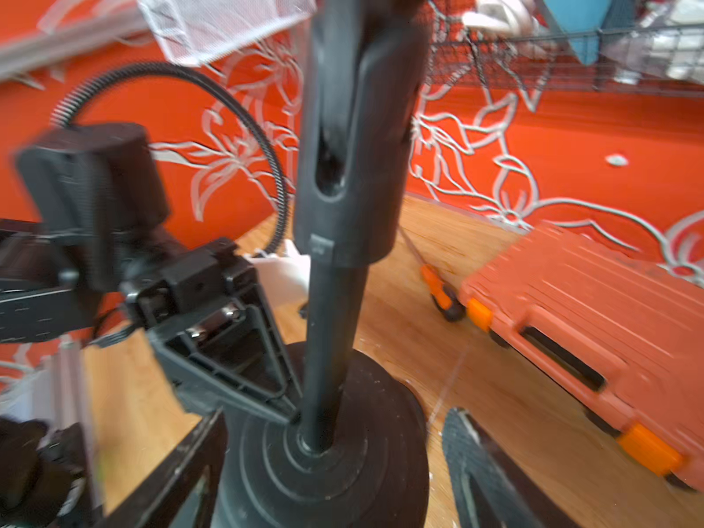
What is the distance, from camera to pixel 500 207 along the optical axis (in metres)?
0.589

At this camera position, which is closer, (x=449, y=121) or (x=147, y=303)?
(x=147, y=303)

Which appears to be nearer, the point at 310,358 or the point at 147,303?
the point at 310,358

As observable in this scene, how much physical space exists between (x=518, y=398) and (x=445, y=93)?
47.2 cm

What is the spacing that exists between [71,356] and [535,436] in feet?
2.612

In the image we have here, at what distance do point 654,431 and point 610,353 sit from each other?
70 mm

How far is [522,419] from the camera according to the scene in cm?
35.5

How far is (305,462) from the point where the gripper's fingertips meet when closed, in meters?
0.058

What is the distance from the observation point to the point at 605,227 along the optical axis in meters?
0.481

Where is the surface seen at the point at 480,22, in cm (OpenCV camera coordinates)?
(11.0, -19.4, 25.6)

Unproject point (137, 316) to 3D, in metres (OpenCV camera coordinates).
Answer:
(-0.123, 0.028, 0.164)

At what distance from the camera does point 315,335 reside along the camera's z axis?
92 millimetres

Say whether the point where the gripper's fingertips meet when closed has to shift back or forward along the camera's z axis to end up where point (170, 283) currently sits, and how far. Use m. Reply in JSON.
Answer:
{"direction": "forward", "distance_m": 0.068}

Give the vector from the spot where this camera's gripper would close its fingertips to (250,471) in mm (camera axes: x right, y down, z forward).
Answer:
(-42, 39, 37)

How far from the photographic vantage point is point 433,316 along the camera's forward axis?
0.470 metres

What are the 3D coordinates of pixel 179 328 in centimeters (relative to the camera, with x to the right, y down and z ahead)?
(-9.9, 3.4, 16.4)

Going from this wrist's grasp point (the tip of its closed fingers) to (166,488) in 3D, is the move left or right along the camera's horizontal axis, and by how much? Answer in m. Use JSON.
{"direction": "left", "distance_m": 0.033}

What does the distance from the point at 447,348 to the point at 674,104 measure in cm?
37.6

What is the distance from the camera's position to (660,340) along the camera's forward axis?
330mm

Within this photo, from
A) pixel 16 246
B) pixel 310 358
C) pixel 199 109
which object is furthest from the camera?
pixel 199 109

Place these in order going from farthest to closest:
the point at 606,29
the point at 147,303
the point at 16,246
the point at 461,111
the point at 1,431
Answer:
the point at 461,111
the point at 1,431
the point at 606,29
the point at 16,246
the point at 147,303

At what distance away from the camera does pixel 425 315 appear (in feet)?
1.557

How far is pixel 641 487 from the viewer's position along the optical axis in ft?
0.987

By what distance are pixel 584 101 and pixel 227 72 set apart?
0.643 metres

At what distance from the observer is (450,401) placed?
38.2 centimetres

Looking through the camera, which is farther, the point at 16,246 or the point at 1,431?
the point at 1,431

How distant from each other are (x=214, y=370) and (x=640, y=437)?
37.8cm
